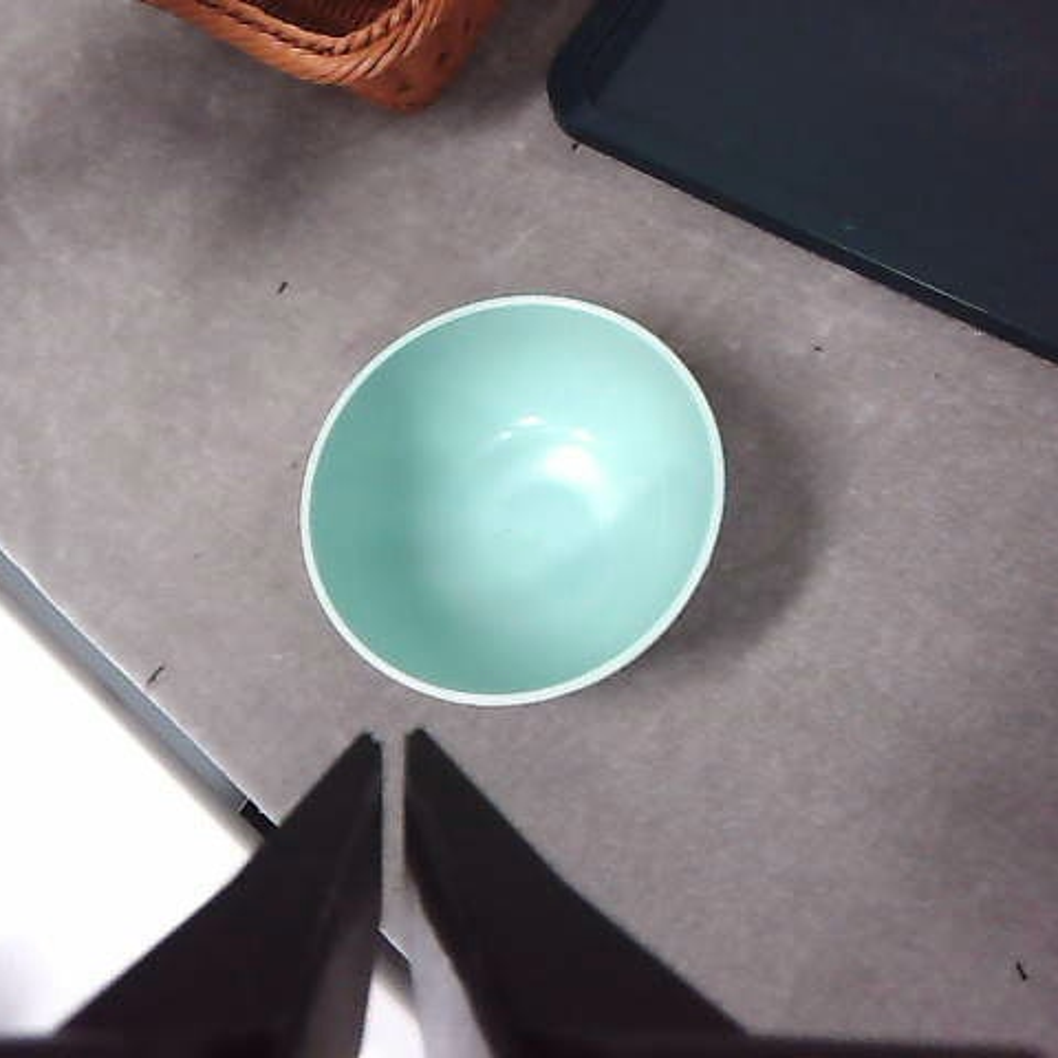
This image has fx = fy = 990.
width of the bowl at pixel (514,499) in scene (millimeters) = 119
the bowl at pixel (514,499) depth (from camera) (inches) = 13.0
